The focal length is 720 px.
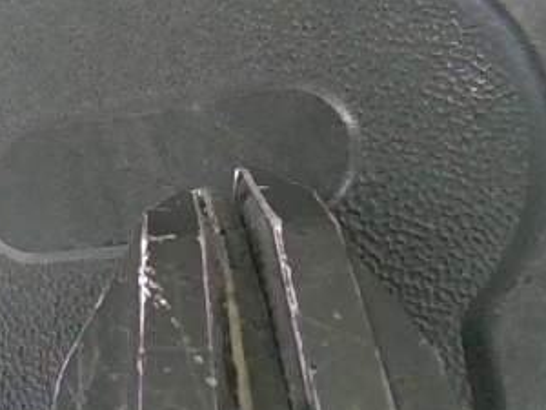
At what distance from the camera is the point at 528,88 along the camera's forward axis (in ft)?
0.38

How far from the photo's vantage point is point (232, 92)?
0.13m

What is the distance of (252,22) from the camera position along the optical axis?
131 mm

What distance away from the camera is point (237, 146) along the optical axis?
0.402 feet

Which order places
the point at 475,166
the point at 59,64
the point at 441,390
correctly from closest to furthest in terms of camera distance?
the point at 441,390 < the point at 475,166 < the point at 59,64

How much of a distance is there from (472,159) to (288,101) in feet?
0.10

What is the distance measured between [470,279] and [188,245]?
50 millimetres

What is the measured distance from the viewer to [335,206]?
0.12 meters

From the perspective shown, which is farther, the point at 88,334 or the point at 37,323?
the point at 37,323

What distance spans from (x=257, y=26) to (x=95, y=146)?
1.45 inches

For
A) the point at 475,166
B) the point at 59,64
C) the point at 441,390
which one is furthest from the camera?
the point at 59,64

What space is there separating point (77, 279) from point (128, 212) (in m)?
0.01

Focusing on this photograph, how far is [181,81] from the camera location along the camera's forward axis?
0.13 m

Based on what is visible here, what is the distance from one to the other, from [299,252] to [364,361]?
0.56 inches

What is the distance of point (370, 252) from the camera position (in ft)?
0.37

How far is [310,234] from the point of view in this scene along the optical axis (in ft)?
0.26

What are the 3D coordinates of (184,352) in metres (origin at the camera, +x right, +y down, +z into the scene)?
(-0.008, 0.013, 0.062)

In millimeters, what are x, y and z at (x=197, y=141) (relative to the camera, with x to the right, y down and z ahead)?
(-13, -11, 124)

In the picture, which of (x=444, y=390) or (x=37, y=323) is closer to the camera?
(x=444, y=390)

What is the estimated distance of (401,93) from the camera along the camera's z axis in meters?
0.12

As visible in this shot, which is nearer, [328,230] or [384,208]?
[328,230]

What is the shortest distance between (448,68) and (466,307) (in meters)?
0.04

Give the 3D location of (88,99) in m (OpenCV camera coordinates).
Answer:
(-0.035, -0.020, 0.132)
